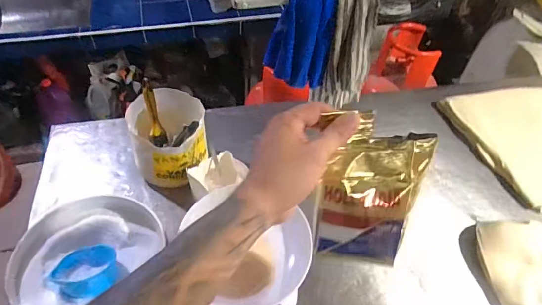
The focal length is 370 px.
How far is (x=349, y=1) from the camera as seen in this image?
0.557 m

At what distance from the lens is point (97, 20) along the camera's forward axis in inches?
56.84

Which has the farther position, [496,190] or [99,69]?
[99,69]

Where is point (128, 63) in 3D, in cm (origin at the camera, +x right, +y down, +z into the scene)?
(-67.9, -42.2, 177.5)

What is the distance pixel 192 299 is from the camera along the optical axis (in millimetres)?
284

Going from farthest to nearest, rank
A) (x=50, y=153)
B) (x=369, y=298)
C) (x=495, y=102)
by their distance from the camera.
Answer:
1. (x=495, y=102)
2. (x=50, y=153)
3. (x=369, y=298)

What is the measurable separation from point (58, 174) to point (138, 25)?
33.80 inches

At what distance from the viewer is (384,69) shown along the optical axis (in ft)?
4.139

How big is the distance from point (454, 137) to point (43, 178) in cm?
95.7

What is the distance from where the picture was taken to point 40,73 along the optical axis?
1.628 meters

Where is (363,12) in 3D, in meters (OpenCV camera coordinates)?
(0.140, -0.211, 0.562)

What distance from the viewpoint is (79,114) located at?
176.3 cm

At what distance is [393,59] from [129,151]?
3.003ft

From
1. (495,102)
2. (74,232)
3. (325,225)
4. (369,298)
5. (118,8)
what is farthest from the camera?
(118,8)

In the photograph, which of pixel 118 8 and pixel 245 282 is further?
pixel 118 8

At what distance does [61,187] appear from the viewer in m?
0.777

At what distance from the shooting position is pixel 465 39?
1.801 meters

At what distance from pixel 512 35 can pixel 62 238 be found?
1.542 m

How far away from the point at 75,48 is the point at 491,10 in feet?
6.010

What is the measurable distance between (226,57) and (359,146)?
145.8 cm

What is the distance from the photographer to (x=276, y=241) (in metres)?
0.556

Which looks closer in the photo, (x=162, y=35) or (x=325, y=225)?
(x=325, y=225)

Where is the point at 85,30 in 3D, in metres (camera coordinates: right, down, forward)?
(-0.683, -0.449, 1.375)
